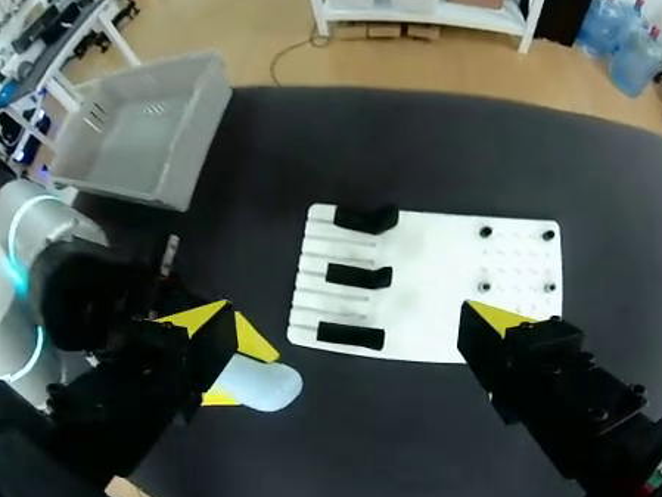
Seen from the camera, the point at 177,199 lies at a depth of 37.1 cm.
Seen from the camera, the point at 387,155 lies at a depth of 36.2 cm.
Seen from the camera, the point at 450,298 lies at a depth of 30.1 cm.
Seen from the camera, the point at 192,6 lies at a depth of 190.4 cm.
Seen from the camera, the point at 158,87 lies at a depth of 45.2 cm.
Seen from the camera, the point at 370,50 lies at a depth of 136.9 cm.
